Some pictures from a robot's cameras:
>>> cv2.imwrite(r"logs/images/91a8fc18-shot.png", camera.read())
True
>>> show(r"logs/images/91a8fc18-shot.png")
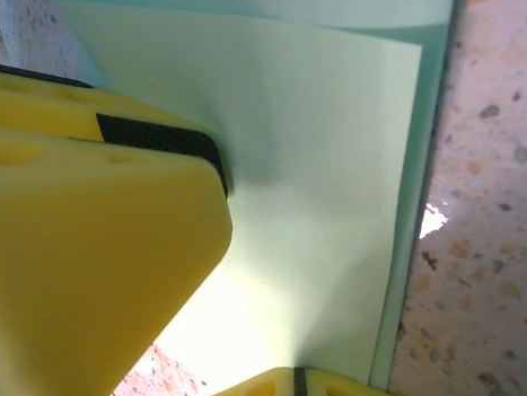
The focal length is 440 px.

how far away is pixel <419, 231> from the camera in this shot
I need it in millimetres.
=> 63
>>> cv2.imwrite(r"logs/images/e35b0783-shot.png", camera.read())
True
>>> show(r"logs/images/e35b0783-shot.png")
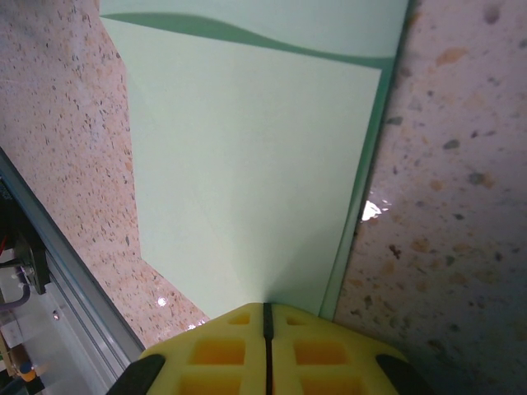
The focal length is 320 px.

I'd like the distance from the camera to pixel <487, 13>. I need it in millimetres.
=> 44
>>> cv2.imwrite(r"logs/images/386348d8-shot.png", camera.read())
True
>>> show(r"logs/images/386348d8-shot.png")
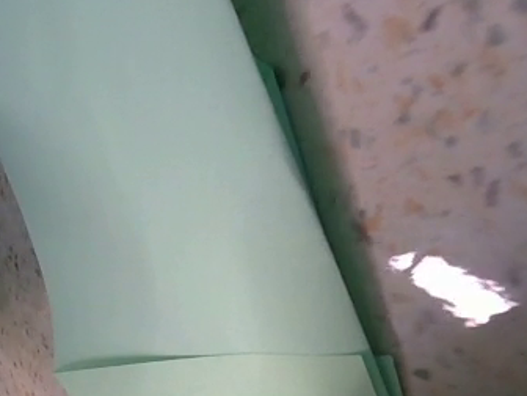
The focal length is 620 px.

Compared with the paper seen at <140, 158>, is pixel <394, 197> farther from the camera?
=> no
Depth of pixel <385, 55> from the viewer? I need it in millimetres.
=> 73
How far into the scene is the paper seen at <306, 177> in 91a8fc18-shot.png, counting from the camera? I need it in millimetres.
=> 76
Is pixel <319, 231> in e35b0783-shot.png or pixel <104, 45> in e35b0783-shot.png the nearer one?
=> pixel <319, 231> in e35b0783-shot.png
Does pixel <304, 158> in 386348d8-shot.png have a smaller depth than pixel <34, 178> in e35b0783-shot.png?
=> yes
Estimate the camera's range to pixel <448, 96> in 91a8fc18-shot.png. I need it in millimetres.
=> 56
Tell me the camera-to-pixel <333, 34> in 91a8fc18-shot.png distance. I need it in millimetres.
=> 65
